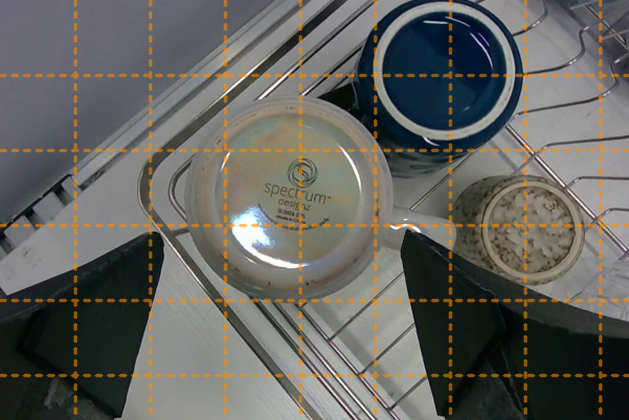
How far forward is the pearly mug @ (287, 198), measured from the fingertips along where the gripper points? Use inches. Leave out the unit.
1.2

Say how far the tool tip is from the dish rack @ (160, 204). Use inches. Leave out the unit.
7.5

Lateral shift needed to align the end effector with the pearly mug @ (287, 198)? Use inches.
right 0.1

